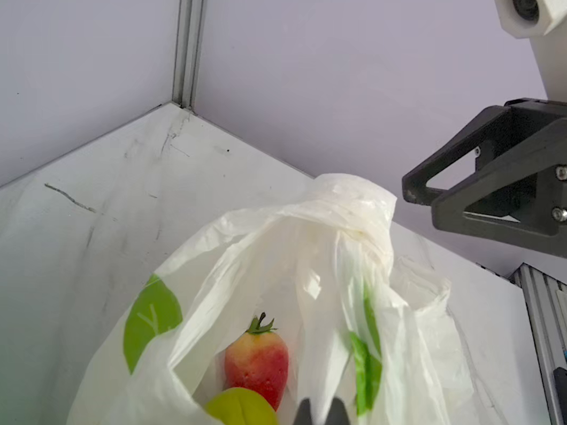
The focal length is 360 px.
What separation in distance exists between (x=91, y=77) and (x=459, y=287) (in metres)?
0.611

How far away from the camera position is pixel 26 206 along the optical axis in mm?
442

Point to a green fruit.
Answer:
[245,416]

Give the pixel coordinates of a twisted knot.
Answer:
(366, 219)

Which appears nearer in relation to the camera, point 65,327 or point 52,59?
point 65,327

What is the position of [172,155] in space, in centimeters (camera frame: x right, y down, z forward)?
(-16.5, -8.1, 57.8)

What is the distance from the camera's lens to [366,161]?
65.8cm

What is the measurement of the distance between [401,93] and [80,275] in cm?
50.2

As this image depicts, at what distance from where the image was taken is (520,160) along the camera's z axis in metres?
0.165

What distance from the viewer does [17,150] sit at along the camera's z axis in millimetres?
474

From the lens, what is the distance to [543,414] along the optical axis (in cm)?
42.4

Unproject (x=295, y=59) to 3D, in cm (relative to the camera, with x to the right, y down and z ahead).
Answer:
(2.4, -24.4, 61.8)

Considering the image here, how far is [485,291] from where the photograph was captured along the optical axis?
560 millimetres

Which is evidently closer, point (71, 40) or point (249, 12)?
point (71, 40)

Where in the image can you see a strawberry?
[258, 361]

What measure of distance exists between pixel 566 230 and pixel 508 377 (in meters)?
0.377

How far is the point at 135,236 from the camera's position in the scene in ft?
1.485

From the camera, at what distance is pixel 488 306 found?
536 millimetres

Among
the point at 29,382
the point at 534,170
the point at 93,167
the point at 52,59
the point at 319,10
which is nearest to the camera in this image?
the point at 534,170

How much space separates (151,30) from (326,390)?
0.631 metres
